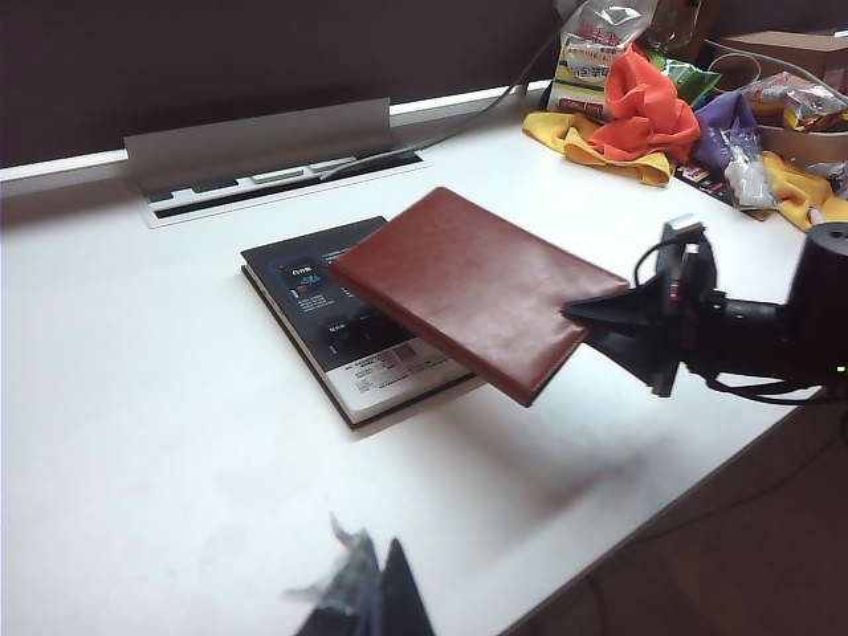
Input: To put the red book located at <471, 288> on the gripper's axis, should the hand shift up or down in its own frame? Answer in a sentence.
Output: In gripper coordinates, pointing straight at the red book located at <471, 288> requires the gripper to move down.
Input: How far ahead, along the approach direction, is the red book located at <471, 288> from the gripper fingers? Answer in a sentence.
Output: The approach-axis offset between the TCP and the red book located at <471, 288> is 404 mm.
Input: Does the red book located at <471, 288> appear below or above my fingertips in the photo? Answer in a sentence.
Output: The red book located at <471, 288> appears above the fingertips in the photo.
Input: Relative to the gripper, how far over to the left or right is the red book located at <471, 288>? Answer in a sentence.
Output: The sideways correction needed to align the end effector with the red book located at <471, 288> is 36 mm to the right.
